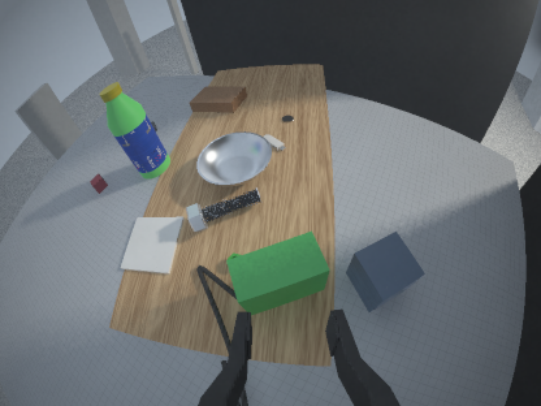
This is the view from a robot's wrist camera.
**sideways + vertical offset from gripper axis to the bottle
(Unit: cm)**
Left by 19.1 cm, then up by 6.7 cm

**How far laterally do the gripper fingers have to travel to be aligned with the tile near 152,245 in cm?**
Left by 15.8 cm

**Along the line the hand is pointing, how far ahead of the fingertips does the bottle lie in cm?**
24.5 cm

